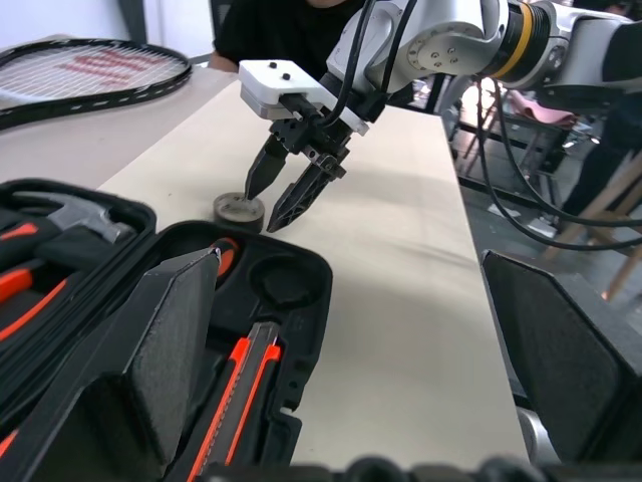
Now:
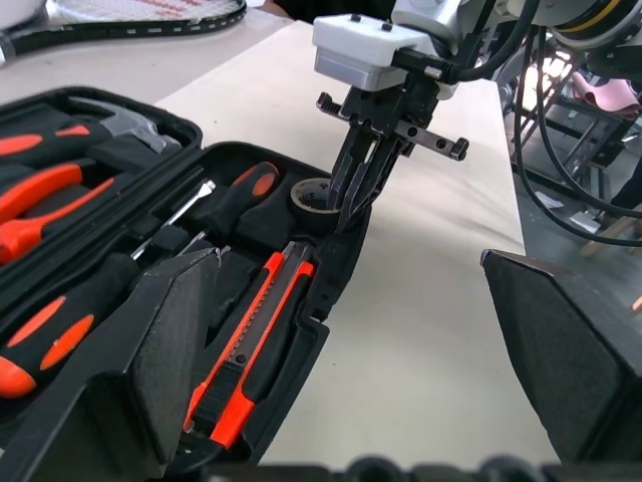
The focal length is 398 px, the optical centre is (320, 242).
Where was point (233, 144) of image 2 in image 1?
[188, 223]
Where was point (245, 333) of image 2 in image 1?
[216, 437]
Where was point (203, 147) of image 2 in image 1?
[157, 231]
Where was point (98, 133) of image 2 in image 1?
[47, 229]
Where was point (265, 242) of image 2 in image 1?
[230, 328]
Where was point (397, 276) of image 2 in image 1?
[365, 343]
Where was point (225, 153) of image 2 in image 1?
[181, 234]
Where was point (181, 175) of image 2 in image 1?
[137, 265]
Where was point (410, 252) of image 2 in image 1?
[375, 314]
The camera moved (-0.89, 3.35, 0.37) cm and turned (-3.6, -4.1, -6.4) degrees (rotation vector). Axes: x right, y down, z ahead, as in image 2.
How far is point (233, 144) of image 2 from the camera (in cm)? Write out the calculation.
Match in image 1: (188, 223)
Lens distortion: small
Corrected for the turn = (188, 223) rotated by (3.6, 4.1, 6.4) degrees = (222, 186)
Disparity in y = 186 - 144 = 42 px
Pixels from centre = 186 - 242 = -56 px
Depth = (focal length * move down - pixels from centre * move ahead) / disparity = (398 * 3.35 - (-56) * 0.37) / 42 = (1333.3 - (-20.72)) / 42 = 1354.02 / 42 = 32.2 cm
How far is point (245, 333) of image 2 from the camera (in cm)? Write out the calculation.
Match in image 1: (216, 437)
Lens distortion: small
Corrected for the turn = (216, 437) rotated by (3.6, 4.1, 6.4) degrees = (230, 393)
Disparity in y = 393 - 333 = 60 px
Pixels from centre = 393 - 242 = 151 px
Depth = (focal length * move down - pixels from centre * move ahead) / disparity = (398 * 3.35 - 151 * 0.37) / 60 = (1333.3 - 55.87) / 60 = 1277.43 / 60 = 21.3 cm
